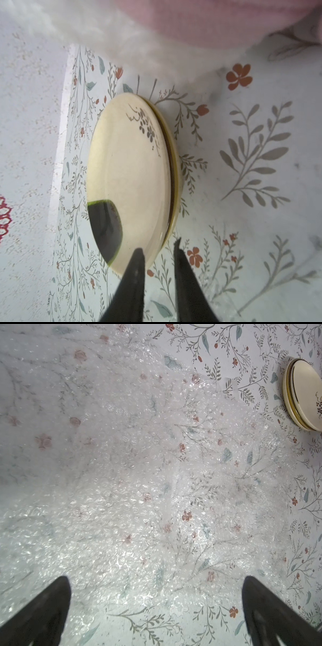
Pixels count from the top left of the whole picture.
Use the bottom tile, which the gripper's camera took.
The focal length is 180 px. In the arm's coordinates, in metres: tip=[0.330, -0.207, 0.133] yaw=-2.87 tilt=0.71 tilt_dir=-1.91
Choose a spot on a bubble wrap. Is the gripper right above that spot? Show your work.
Bubble wrap: at (108, 480)
Spot straight below the gripper: (110, 540)
Error right in the picture: about -0.004 m
Error up in the picture: about 0.065 m
Picture right, in the arm's axes = (cos(yaw), sin(yaw)) = (cos(-2.87), sin(-2.87)) = (-0.963, -0.268)
Picture up, in the arm's axes = (-sin(yaw), cos(yaw)) = (0.268, -0.963)
Move = error right * picture right + error up * picture up = -0.004 * (-0.963, -0.268) + 0.065 * (0.268, -0.963) = (0.021, -0.062) m
Goal = tip + move = (0.330, -0.207) + (0.021, -0.062) = (0.351, -0.269) m
Length of the move = sqrt(0.021^2 + (-0.062)^2) = 0.065 m
Lined up (within 0.02 m)? 0.065 >= 0.02, so no
